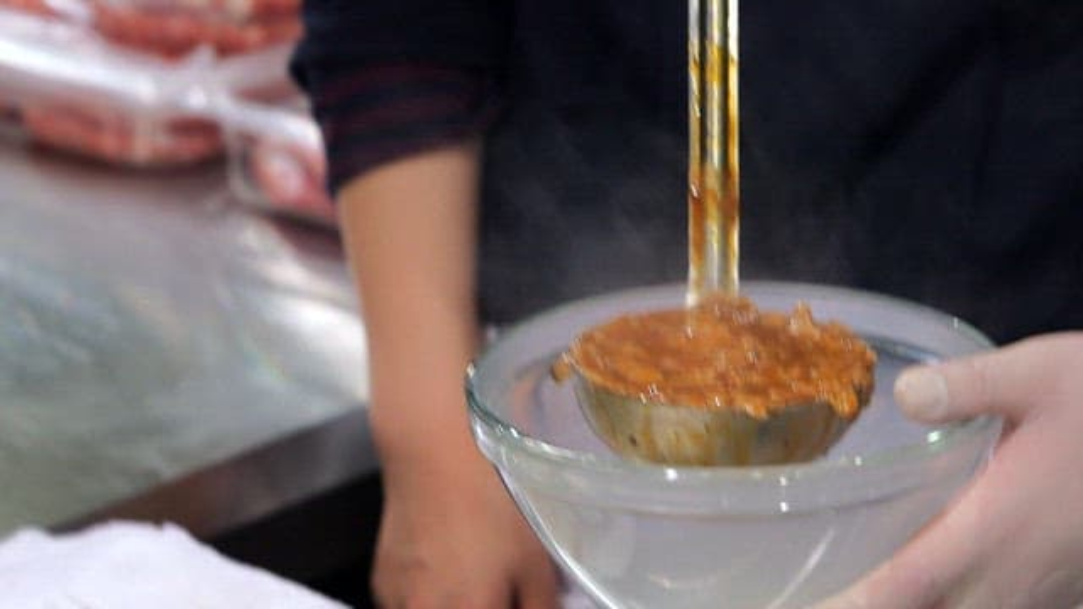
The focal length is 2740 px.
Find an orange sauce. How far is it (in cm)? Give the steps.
Position in the image: (728, 359)
Edges: (569, 352), (874, 366)
Size in pixels = √((874 - 569)² + (366 - 352)²) = 305 px
True size ≈ 10.9 cm
Depth = focal length · true size / size in pixels = 2740 · 10.9 / 305 = 97.9 cm
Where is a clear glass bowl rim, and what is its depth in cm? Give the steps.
Position in the image: (725, 474)
Edges: (476, 423), (994, 418)
Size in pixels = √((994 - 476)² + (423 - 418)²) = 518 px
True size ≈ 17.8 cm
Depth = focal length · true size / size in pixels = 2740 · 17.8 / 518 = 94.2 cm
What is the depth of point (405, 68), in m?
1.411
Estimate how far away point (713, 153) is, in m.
1.046
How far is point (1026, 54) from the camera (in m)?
1.320
